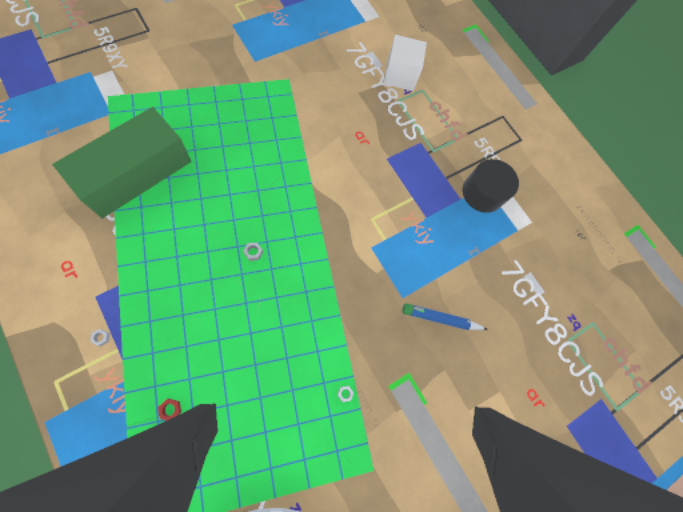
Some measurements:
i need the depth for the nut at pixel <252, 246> I'd say 388 mm.
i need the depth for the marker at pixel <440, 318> I'd say 383 mm.
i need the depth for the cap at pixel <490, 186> I'd say 411 mm.
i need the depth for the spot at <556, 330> I'd say 404 mm.
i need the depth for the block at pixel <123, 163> I'd say 361 mm.
